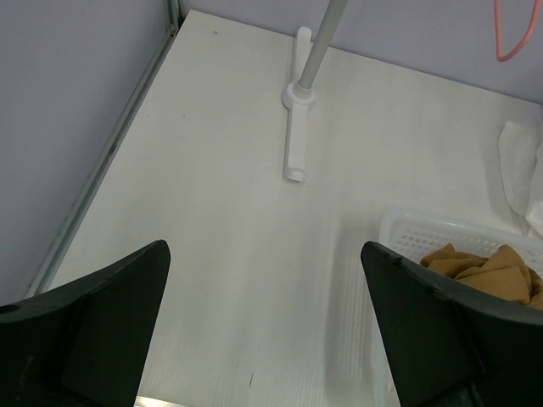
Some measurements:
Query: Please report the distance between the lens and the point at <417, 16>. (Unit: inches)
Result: 25in.
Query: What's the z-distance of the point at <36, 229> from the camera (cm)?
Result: 45cm.
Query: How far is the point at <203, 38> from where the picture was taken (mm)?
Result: 662mm.
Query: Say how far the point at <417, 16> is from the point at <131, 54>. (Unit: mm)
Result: 537mm.
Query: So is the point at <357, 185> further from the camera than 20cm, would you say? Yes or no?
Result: Yes.
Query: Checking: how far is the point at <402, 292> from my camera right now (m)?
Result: 0.11m.
